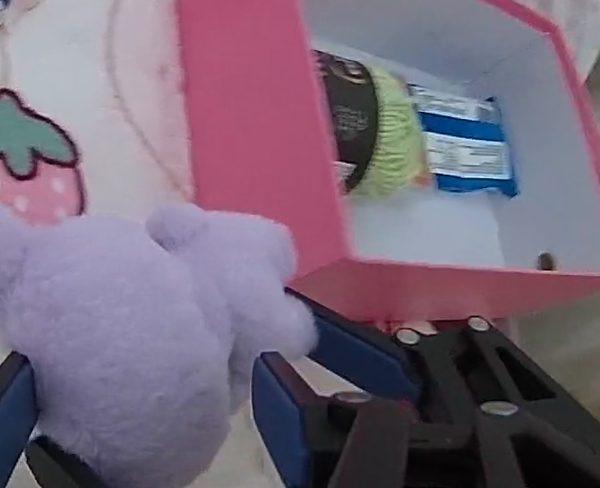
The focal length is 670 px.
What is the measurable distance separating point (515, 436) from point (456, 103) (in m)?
0.43

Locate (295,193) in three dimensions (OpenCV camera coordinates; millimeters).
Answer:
(-2, -21, 283)

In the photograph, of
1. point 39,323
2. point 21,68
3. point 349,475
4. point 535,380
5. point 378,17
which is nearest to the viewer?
point 349,475

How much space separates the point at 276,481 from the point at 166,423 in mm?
200

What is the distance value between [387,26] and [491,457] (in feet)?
1.36

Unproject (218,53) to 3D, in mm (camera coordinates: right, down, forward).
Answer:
(-41, -100, 342)

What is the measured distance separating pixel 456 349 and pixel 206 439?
8.9cm

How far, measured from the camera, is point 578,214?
47.3 centimetres

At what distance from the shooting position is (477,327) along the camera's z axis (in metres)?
0.21

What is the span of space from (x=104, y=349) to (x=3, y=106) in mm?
205

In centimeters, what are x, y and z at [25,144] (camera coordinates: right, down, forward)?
(-12.9, -4.7, 29.5)

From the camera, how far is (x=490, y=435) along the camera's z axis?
9.5 centimetres

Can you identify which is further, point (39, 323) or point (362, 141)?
point (362, 141)

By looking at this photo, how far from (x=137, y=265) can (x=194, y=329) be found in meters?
0.02

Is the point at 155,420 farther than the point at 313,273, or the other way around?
the point at 313,273

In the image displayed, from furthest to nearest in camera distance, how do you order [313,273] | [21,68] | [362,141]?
[362,141], [21,68], [313,273]

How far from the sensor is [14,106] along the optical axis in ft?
0.97

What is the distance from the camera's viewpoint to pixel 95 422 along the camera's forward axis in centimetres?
13.7

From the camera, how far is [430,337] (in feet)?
0.67

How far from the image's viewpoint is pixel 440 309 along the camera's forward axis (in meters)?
0.40

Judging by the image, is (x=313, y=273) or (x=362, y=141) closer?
(x=313, y=273)

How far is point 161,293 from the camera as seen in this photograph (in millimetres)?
144

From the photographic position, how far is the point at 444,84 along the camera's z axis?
545 mm
